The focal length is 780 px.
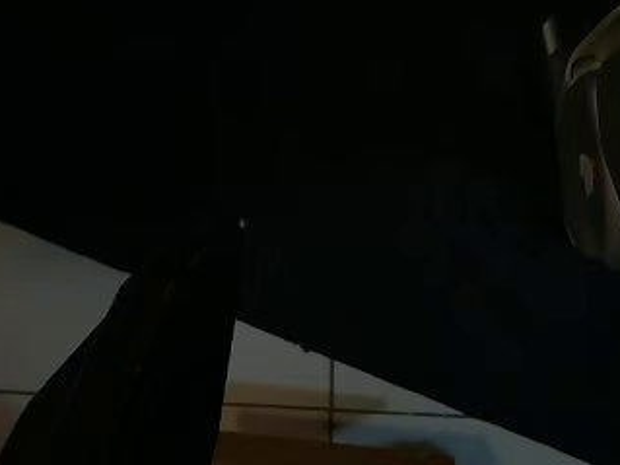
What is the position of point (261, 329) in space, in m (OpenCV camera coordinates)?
(-0.037, 0.079, 0.658)

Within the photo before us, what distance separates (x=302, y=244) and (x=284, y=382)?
0.405ft

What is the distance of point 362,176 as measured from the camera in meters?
0.605

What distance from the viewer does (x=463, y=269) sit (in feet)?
2.021

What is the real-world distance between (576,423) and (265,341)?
10.68 inches

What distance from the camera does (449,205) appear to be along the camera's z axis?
60.2cm

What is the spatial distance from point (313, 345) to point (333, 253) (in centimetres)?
8.2

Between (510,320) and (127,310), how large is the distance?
0.573 meters

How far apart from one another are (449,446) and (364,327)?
0.127 meters

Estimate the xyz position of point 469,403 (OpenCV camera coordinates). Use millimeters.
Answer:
(135, 144, 651)

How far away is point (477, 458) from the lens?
25.96 inches

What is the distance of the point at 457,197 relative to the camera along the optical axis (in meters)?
0.599

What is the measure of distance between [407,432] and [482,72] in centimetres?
30.8

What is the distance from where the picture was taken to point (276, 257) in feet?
2.084

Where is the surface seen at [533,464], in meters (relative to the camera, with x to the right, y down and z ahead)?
(0.191, 0.197, 0.654)

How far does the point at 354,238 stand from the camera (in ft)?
2.038

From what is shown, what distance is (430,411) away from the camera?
2.154ft

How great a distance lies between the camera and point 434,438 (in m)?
0.660
